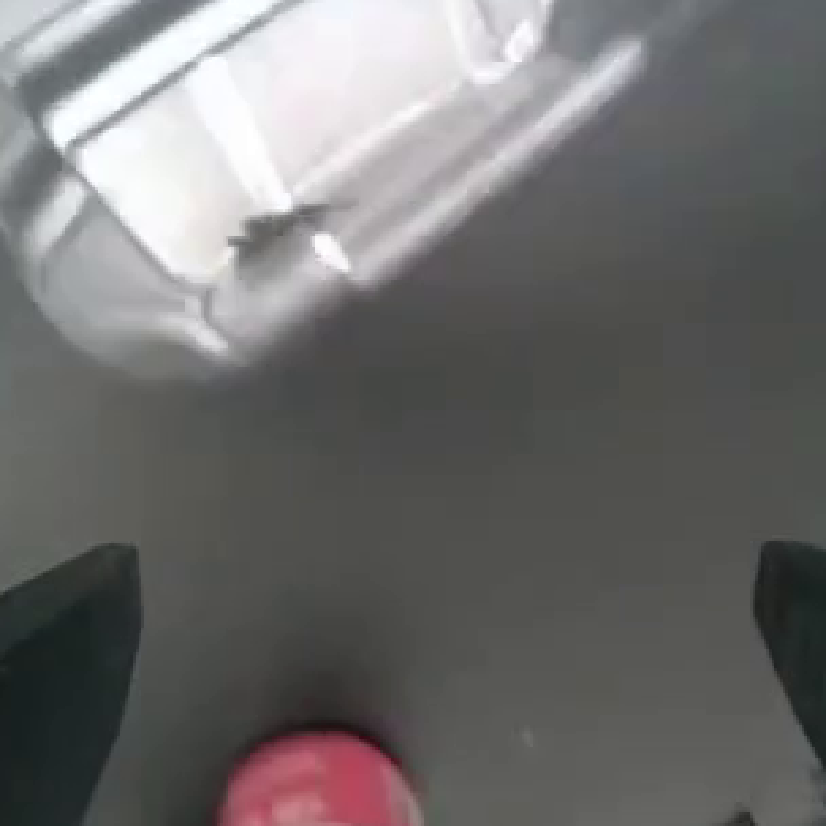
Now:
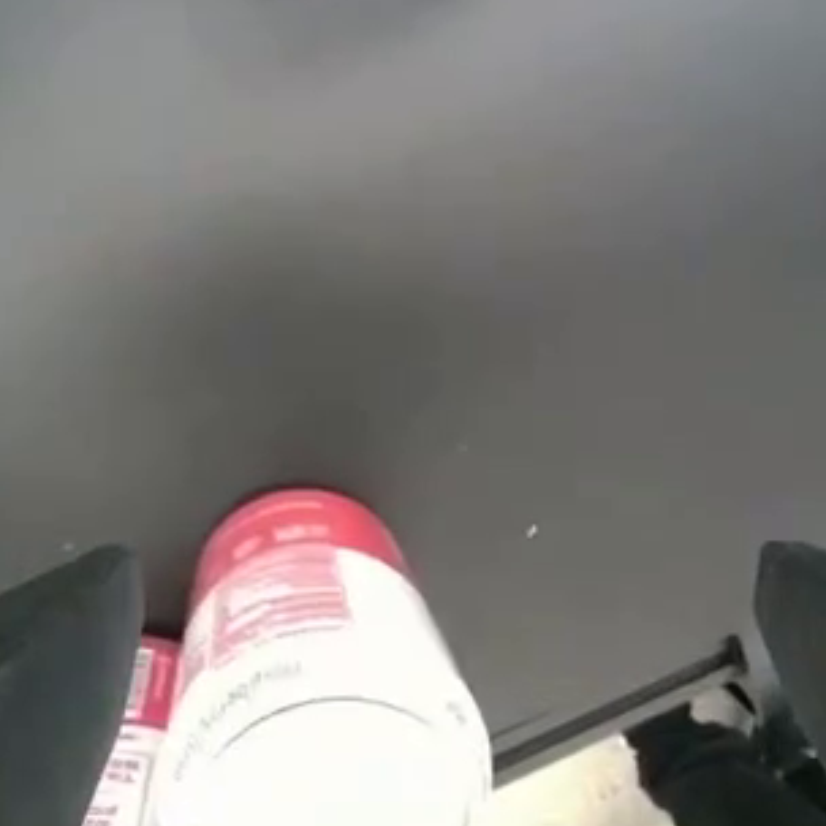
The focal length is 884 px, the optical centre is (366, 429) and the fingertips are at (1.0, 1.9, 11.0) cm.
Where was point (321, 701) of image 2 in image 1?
out of view
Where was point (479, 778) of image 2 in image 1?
out of view
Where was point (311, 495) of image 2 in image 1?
[316, 746]
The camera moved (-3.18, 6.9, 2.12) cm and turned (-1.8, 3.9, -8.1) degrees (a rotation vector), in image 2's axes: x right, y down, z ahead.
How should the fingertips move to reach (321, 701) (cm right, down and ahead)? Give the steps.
In image 1: out of view, so can't triangulate
Estimated depth ~ 16.2 cm
Right of the camera = (x - centre x) * depth / focal length = (321 - 366) * 16.2 / 884 = -0.8 cm
Down from the camera = (y - centre y) * depth / focal length = (701 - 429) * 16.2 / 884 = 5.0 cm
Offset = (right, down, depth) - fingertips = (-0.8, 5.0, 16.2) - (1.0, 1.9, 11.0) = (-1.8, 3.1, 5.2) cm
Between the fingers? no
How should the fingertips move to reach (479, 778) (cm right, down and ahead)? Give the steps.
In image 1: out of view, so can't triangulate
Estimated depth ~ 17.5 cm
Right of the camera = (x - centre x) * depth / focal length = (479 - 366) * 17.5 / 884 = 2.2 cm
Down from the camera = (y - centre y) * depth / focal length = (778 - 429) * 17.5 / 884 = 6.9 cm
Offset = (right, down, depth) - fingertips = (2.2, 6.9, 17.5) - (1.0, 1.9, 11.0) = (1.2, 5.0, 6.5) cm
Between the fingers? no
